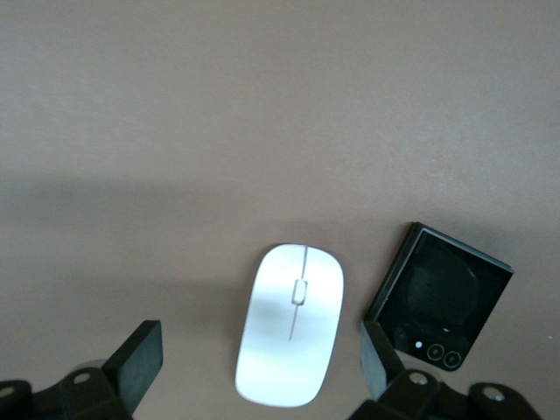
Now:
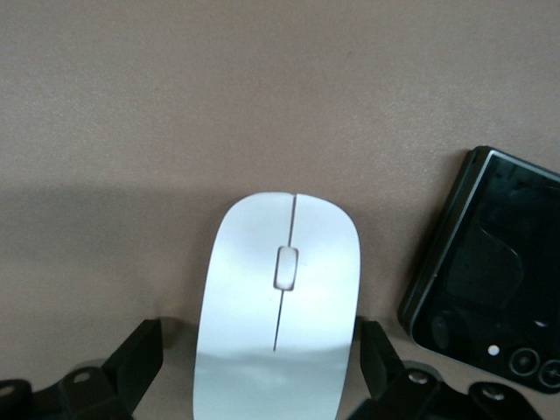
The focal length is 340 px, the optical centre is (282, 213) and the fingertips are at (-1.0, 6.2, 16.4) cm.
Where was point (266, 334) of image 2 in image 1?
[285, 330]
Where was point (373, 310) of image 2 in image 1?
[348, 317]
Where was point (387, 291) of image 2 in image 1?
[357, 306]
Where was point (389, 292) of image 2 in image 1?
[358, 307]
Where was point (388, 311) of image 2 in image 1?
[358, 318]
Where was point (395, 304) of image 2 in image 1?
[361, 314]
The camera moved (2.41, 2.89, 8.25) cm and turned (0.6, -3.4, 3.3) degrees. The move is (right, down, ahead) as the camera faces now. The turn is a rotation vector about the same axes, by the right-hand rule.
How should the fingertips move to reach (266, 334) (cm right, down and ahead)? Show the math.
In image 1: (285, 330)
Lens distortion: small
Corrected for the turn = (285, 330) rotated by (-0.6, 3.4, -3.3) degrees = (312, 333)
Shift in x = 312 − 266 = 46 px
Pixels from centre = 312 − 282 = 30 px
Depth = (focal length × move right − pixels from centre × move ahead) ÷ shift = (340 × 2.41 − 30 × 8.25) ÷ 46 = (819.4 − 247.5) ÷ 46 = 571.9 ÷ 46 = 12.4 cm
Right of the camera = (x − centre x) × depth ÷ focal length = (266 − 282) × 12.4 ÷ 340 = -0.6 cm
Down from the camera = (y − centre y) × depth ÷ focal length = (334 − 213) × 12.4 ÷ 340 = 4.4 cm
From the fingertips = (right, down, depth) − fingertips = (-0.6, 4.4, 12.4) − (-1.0, 6.2, 16.4) = (0.4, -1.8, -4.0) cm
Between the fingers? no
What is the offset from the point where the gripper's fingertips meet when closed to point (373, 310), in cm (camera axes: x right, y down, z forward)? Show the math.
In image 1: (348, 317)
Lens distortion: small
Corrected for the turn = (348, 317) rotated by (-0.6, 3.4, -3.3) degrees = (376, 318)
Shift in y = 318 − 310 = 8 px, too small to triangulate
Estimated depth ≈ 14.5 cm
Right of the camera = (x − centre x) × depth ÷ focal length = (373 − 282) × 14.5 ÷ 340 = 3.9 cm
Down from the camera = (y − centre y) × depth ÷ focal length = (310 − 213) × 14.5 ÷ 340 = 4.1 cm
From the fingertips = (right, down, depth) − fingertips = (3.9, 4.1, 14.5) − (-1.0, 6.2, 16.4) = (4.9, -2.1, -1.9) cm
Between the fingers? no
